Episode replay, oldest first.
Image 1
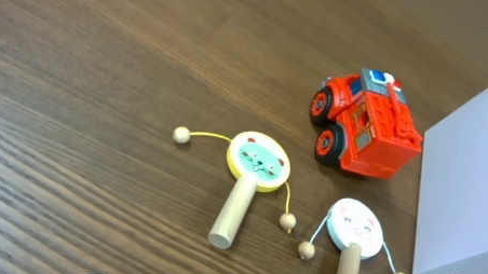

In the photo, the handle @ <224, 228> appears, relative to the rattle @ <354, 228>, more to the left.
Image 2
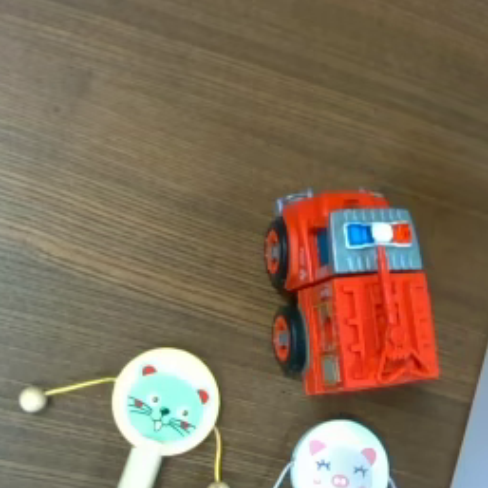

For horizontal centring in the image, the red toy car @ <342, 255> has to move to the left.
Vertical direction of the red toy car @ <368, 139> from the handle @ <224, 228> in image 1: up
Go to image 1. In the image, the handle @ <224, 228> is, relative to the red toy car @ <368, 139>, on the left.
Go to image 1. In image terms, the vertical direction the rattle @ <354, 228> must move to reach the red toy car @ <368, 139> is up.
